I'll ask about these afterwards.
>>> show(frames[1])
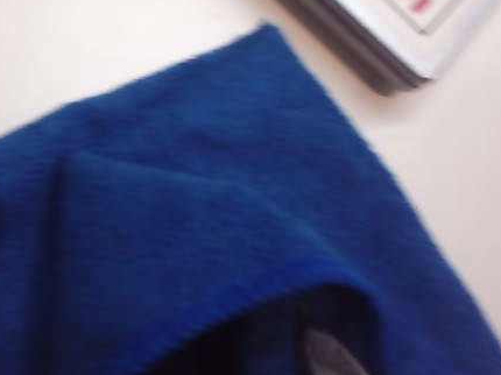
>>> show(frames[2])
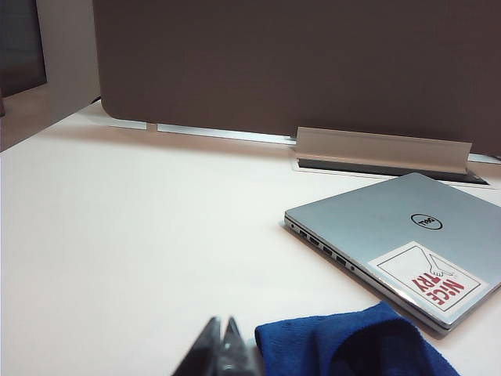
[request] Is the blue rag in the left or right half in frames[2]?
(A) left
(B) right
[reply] B
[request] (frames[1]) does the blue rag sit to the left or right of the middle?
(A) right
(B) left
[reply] B
